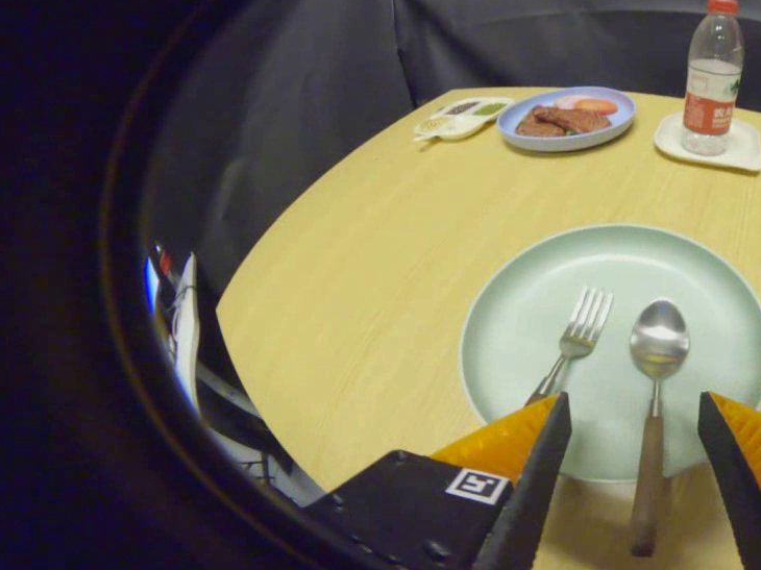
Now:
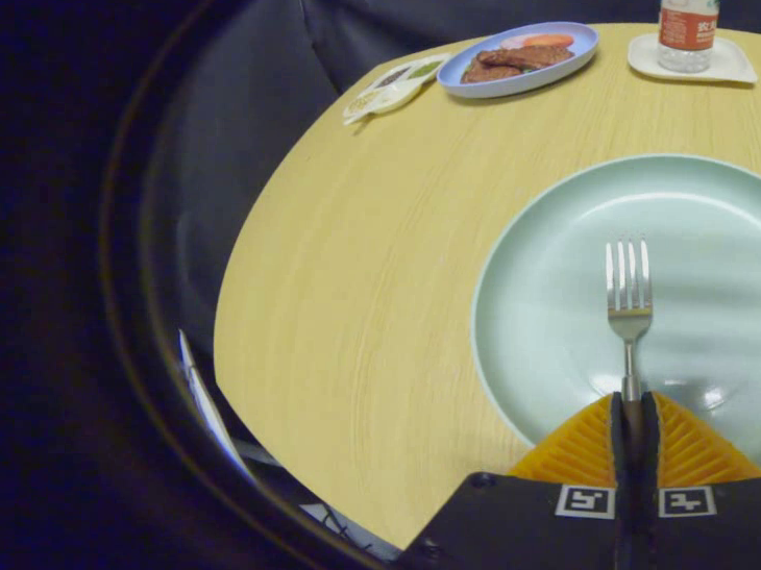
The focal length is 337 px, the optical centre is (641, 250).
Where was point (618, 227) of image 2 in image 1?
[593, 280]
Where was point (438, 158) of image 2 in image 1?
[479, 195]
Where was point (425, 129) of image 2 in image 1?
[478, 165]
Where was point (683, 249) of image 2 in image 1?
[637, 304]
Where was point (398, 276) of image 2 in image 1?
[422, 278]
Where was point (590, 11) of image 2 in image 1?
[640, 78]
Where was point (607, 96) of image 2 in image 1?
[628, 167]
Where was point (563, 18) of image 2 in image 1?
[614, 83]
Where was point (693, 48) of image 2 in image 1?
[711, 132]
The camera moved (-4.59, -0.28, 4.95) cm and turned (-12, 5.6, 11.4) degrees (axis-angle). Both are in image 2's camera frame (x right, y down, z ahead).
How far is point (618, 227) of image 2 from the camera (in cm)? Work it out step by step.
Same point in image 1: (593, 280)
Lens distortion: small
With the camera's turn undone = (593, 280) rotated by (12, -5.6, -11.4) degrees = (559, 222)
Disparity in x = 559 − 618 = -59 px
Pixels from centre = 559 − 641 = -82 px
Depth = (focal length × move right − pixels from centre × move ahead) / disparity = (337 × (-4.59) − (-82) × 4.95) / (-59) = (-1546.83 − (-405.9)) / (-59) = -1140.93 / (-59) = 19.3 cm
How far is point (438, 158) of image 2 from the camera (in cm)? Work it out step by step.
Same point in image 1: (479, 195)
Lens distortion: too large to triangulate
Depth by eye ≈ 24.2 cm
